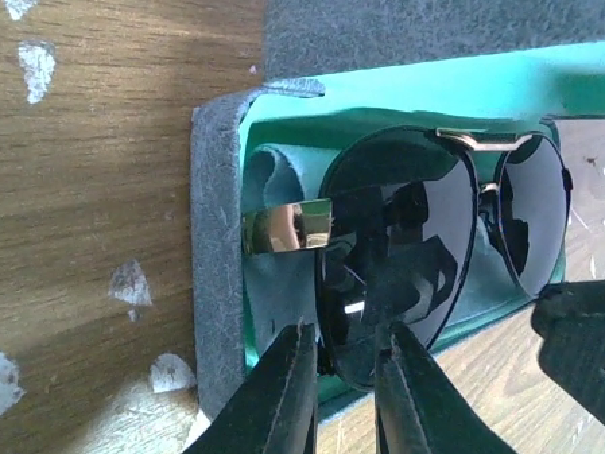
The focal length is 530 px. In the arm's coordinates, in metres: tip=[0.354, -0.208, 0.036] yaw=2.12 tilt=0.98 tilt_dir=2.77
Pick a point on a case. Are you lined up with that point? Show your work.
Case: at (594, 3)
Going straight down, the gripper lands at: (337, 354)
Error right in the image ≈ -0.018 m (measured in the arm's xy plane; from this camera angle, the point appears right of the landing spot)
Error up in the image ≈ 0.046 m
Image right, in the arm's axes = (cos(yaw), sin(yaw)) = (cos(2.12), sin(2.12)) = (-0.522, 0.853)
Image up, in the arm's axes = (-sin(yaw), cos(yaw)) = (-0.853, -0.522)
Move = error right · image right + error up · image up = -0.018 · (-0.522, 0.853) + 0.046 · (-0.853, -0.522) = (-0.030, -0.039) m
Goal = tip + move = (0.354, -0.208) + (-0.030, -0.039) = (0.324, -0.247) m
Length of the move = √((-0.030)² + (-0.039)²) = 0.049 m
Lined up (within 0.02 m)? 0.049 ≥ 0.02, so no
